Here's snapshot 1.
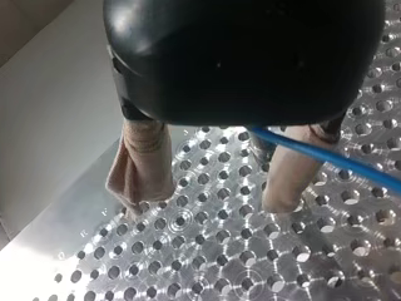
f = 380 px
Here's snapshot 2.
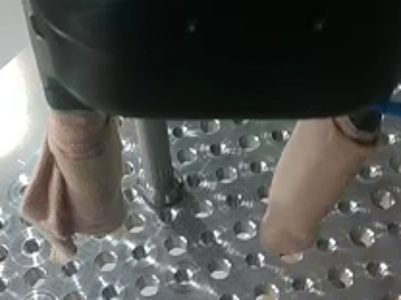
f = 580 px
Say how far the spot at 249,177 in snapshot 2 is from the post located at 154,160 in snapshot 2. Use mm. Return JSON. {"value_mm": 47}
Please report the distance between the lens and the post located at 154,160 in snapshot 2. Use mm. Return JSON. {"value_mm": 222}
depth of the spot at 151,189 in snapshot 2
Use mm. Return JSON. {"value_mm": 238}
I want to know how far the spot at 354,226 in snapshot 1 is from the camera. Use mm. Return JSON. {"value_mm": 190}
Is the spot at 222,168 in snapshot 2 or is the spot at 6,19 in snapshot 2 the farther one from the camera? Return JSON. {"value": "spot at 6,19 in snapshot 2"}
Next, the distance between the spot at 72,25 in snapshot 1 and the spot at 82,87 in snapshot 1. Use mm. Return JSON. {"value_mm": 590}
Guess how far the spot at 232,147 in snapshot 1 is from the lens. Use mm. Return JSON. {"value_mm": 252}
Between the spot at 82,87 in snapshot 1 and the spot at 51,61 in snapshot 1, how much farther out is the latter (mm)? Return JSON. {"value_mm": 261}
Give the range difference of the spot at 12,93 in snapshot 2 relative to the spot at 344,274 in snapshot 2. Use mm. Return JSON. {"value_mm": 64}
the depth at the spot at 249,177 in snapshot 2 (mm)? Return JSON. {"value_mm": 249}
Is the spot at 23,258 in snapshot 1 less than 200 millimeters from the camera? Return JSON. {"value": false}
